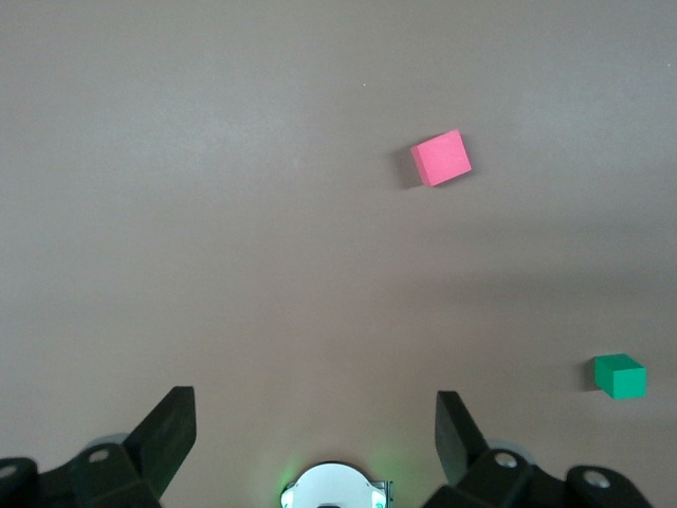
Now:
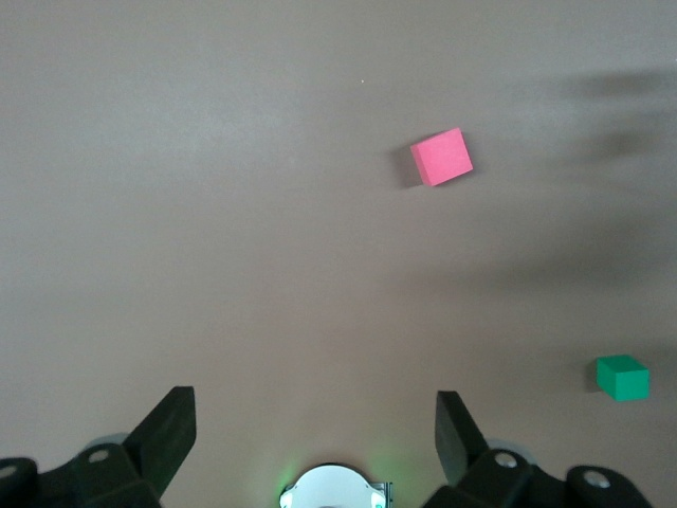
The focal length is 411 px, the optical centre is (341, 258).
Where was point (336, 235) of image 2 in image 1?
[338, 234]
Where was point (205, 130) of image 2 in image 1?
[211, 132]
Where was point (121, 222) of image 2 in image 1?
[127, 221]
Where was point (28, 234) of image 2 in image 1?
[36, 232]
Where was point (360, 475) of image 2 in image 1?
[360, 474]
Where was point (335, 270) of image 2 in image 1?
[337, 269]
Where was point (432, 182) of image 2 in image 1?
[431, 183]
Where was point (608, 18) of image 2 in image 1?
[602, 25]
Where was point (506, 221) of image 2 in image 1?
[504, 221]
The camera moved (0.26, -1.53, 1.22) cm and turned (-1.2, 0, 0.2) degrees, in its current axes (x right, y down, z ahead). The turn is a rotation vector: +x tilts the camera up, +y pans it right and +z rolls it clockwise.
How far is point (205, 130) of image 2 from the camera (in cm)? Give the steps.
Same point in image 1: (211, 132)
Lens distortion: small
Without the rotation = (211, 132) rotated by (1.2, 0, -0.2) degrees = (210, 123)
Shift in y = 123 - 130 = -7 px, too small to triangulate
Estimated depth ~ 59.9 cm
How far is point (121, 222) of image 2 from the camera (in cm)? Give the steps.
Same point in image 1: (127, 221)
Lens distortion: small
Without the rotation = (127, 221) rotated by (1.2, 0, -0.2) degrees = (126, 213)
Shift in y = 213 - 222 = -9 px, too small to triangulate
Estimated depth ~ 63.4 cm
